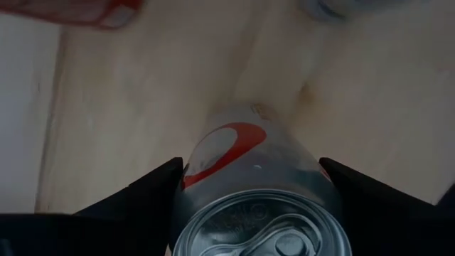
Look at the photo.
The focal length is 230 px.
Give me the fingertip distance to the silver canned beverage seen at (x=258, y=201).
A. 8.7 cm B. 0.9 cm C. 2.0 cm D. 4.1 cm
D
